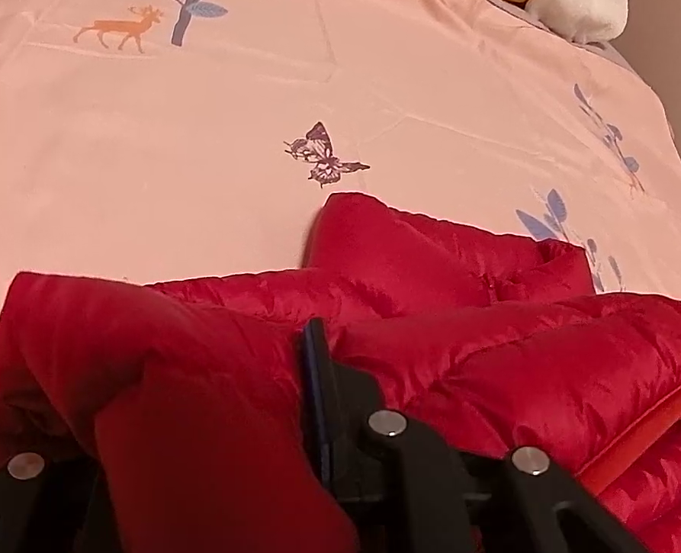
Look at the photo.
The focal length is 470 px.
(1) I need to know: is the surface at [104, 80] over 40 centimetres from the camera?
Solution: No.
(2) How far is the pink bedspread near [131, 117] from me, looking through this camera? Measure in centimetres. Just the number.
Solution: 24.3
(3) Camera distance of the surface at [635, 18]? Measure in centimetres. Just the number.
Solution: 113.4
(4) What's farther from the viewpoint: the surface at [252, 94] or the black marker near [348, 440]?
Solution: Not in this picture.
